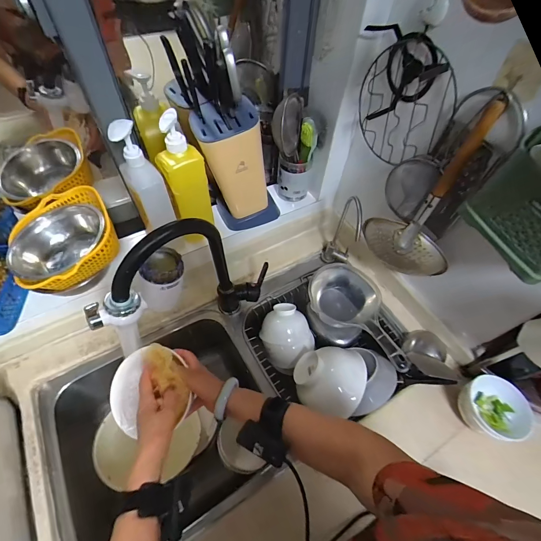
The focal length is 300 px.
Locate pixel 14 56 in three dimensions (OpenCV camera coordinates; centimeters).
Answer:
(-86.5, -72.4, 101.4)

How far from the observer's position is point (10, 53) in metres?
0.999

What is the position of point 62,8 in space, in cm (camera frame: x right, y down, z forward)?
(-26.9, -34.0, 38.9)

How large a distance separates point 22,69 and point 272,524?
59.83 inches

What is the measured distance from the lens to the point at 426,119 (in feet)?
1.638

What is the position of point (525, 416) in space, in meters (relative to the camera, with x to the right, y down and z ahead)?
(0.500, 0.287, 0.589)

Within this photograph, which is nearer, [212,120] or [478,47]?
[478,47]

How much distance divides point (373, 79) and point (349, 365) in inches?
21.52

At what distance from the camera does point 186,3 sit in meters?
0.510

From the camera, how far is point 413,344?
70.6 cm

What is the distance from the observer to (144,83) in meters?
0.580

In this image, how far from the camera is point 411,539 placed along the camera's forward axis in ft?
0.792

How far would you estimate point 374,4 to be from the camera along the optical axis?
0.470 m

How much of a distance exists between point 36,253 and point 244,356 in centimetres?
46.0

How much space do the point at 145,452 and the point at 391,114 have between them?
67.9 cm

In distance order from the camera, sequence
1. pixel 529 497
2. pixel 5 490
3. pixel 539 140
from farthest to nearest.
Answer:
pixel 529 497 → pixel 5 490 → pixel 539 140

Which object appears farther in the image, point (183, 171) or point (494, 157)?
point (183, 171)

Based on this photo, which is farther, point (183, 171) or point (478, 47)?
point (183, 171)

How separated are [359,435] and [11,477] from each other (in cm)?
55.1

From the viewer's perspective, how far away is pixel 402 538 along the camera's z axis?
247 millimetres

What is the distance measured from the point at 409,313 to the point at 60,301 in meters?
0.783

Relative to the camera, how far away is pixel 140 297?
45.5 centimetres

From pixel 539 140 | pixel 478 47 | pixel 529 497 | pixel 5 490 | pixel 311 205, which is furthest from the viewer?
pixel 311 205
